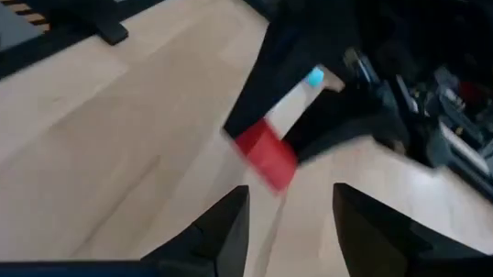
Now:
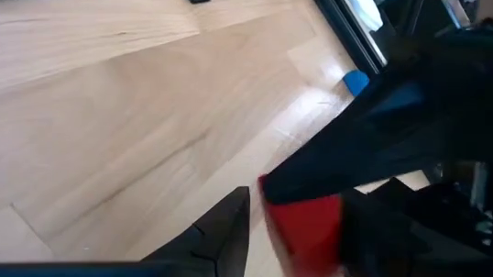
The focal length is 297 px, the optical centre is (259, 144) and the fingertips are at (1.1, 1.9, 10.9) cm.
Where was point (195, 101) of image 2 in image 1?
[144, 130]
